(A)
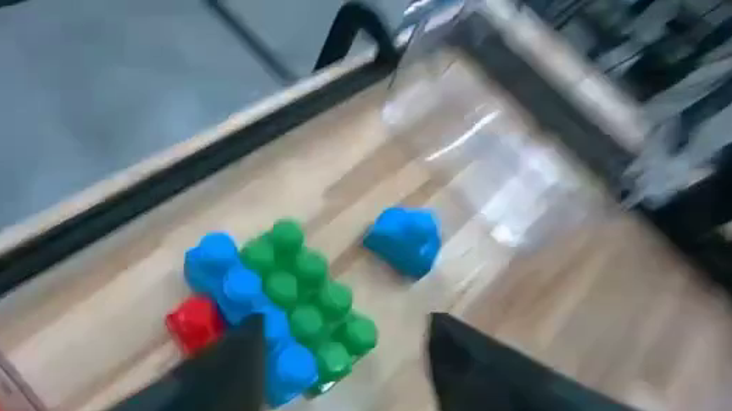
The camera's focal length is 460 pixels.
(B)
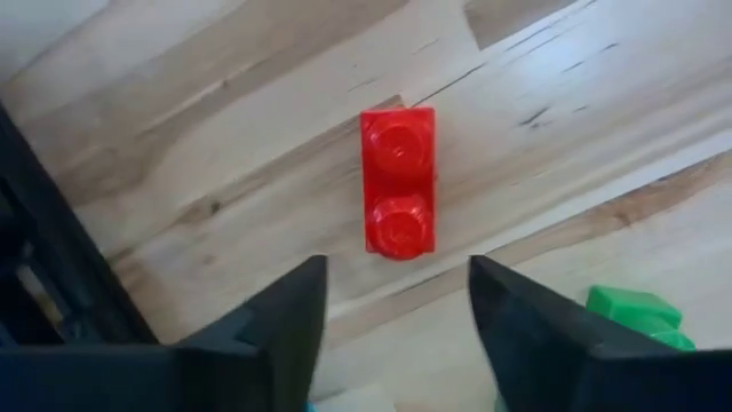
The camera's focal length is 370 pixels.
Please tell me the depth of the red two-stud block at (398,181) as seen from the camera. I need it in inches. 5.6
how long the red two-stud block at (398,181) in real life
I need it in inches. 2.3
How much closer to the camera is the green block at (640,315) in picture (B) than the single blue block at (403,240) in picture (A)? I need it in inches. 9.1
